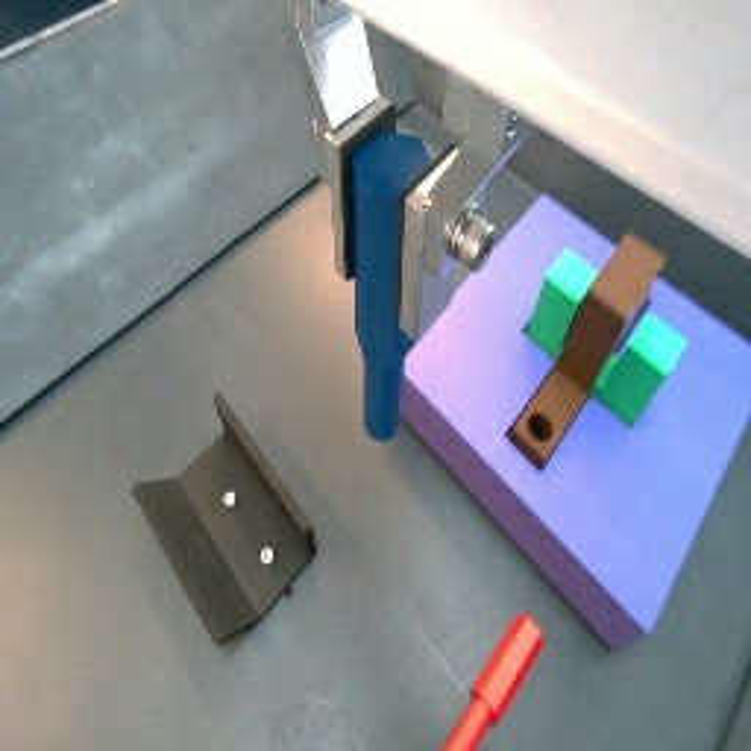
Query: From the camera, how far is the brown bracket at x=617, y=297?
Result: ~310 millimeters.
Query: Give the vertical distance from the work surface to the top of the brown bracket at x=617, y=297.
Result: ~133 millimeters.
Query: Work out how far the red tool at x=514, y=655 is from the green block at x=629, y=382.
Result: ~172 millimeters.
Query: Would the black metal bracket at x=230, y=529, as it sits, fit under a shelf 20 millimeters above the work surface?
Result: No.
